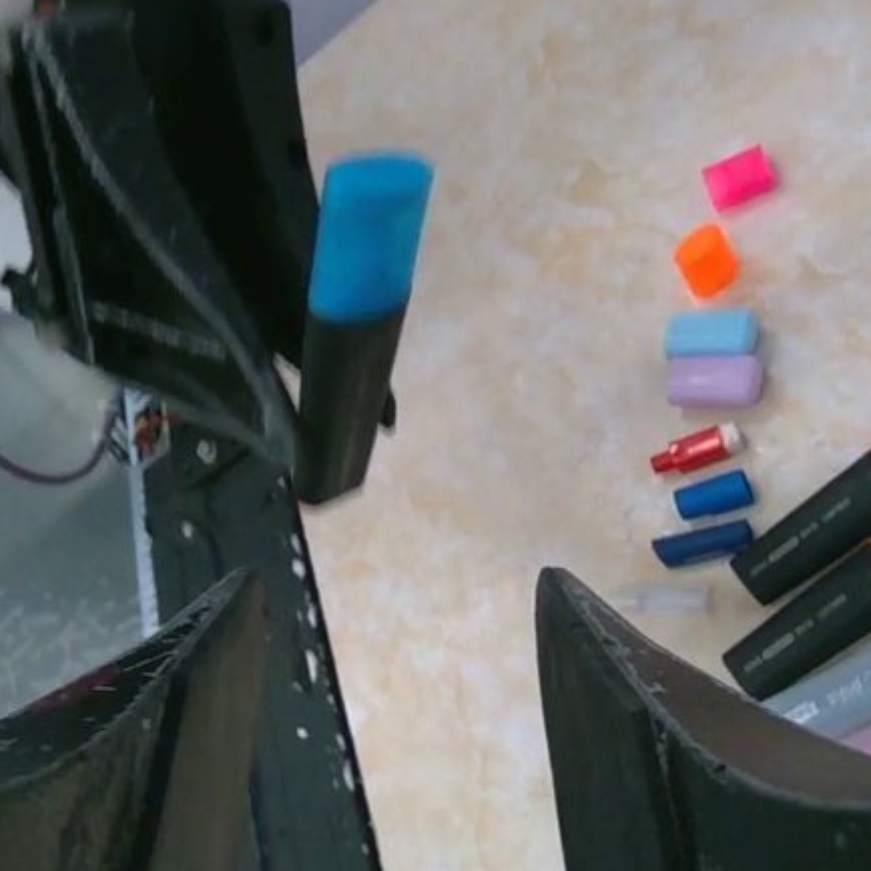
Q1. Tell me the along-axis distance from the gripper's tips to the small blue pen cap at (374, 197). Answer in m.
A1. Approximately 0.078 metres.

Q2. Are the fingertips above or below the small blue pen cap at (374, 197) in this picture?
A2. Below.

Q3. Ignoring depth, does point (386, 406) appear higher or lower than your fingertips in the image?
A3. Higher.

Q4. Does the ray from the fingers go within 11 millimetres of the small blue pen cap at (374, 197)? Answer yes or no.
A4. No

